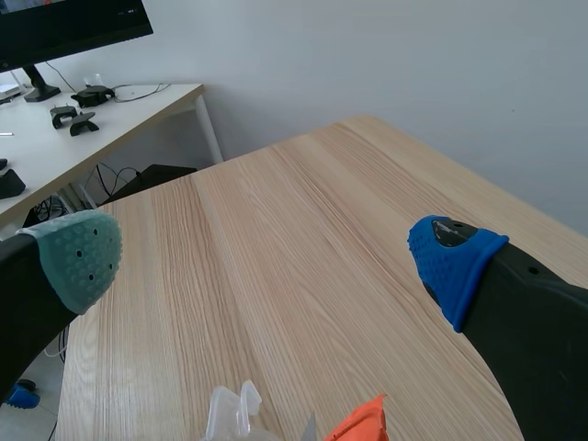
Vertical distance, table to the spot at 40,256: 28.3 cm.
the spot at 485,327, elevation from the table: 24.5 cm.
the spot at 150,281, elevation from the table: 0.0 cm.
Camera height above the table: 32.9 cm.
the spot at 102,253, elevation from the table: 27.1 cm.
